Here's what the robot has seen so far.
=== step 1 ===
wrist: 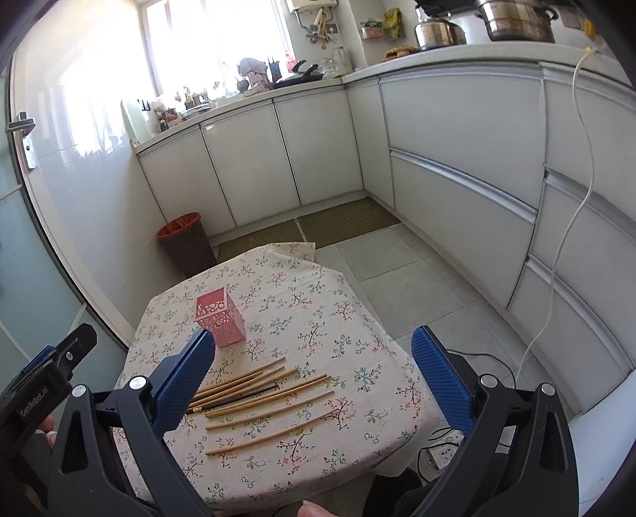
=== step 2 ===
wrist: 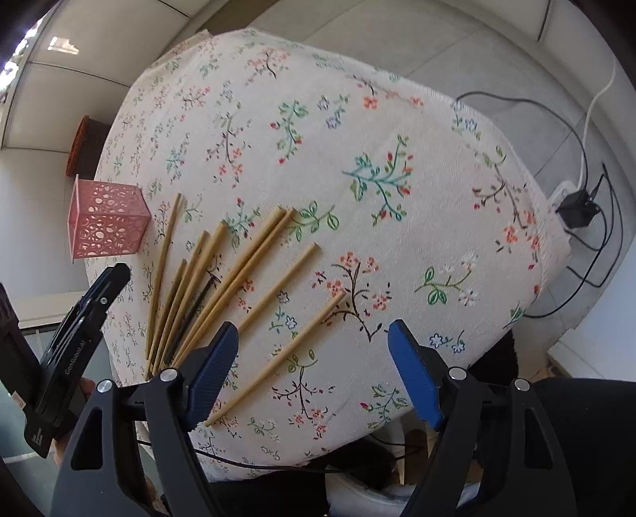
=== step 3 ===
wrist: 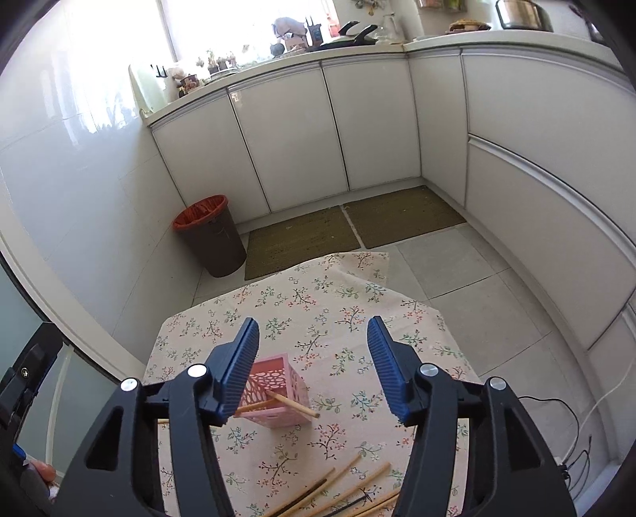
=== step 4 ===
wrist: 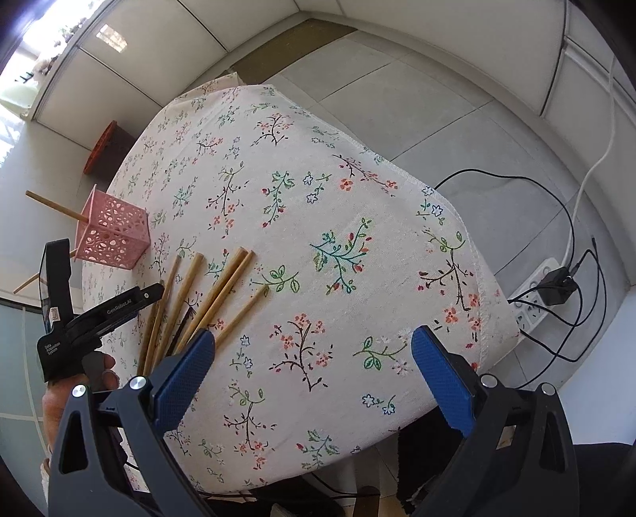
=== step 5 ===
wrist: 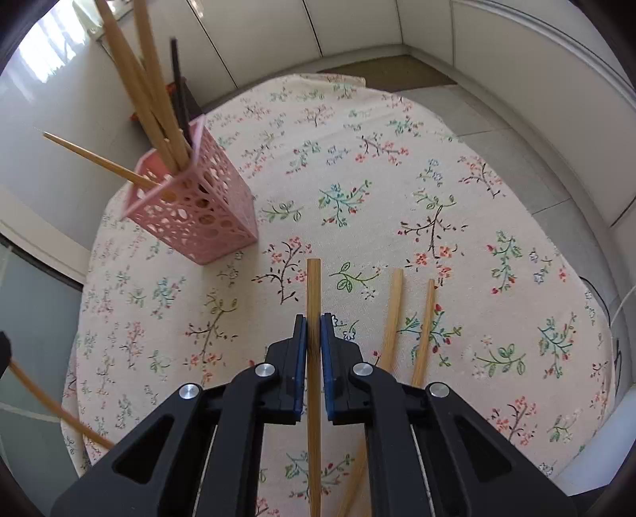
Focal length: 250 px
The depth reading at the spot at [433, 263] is 16.2 centimeters.
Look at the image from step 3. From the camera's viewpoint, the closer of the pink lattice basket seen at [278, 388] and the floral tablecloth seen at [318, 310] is the pink lattice basket.
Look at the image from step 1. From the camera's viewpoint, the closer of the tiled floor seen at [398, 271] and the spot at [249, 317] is the spot at [249, 317].
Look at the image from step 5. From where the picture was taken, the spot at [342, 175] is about 21.9 centimeters away.
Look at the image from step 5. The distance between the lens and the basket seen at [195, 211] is 15.9 centimeters.
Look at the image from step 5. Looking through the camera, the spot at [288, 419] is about 6.4 centimeters away.
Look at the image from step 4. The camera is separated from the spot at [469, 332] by 12.6 centimeters.
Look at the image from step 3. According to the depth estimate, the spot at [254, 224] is 123.1 centimeters from the camera.
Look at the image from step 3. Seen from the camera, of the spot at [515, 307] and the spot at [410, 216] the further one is the spot at [410, 216].
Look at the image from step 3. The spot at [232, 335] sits 45.0 centimeters from the camera.
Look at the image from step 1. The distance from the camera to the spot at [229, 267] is 70.6 centimeters.
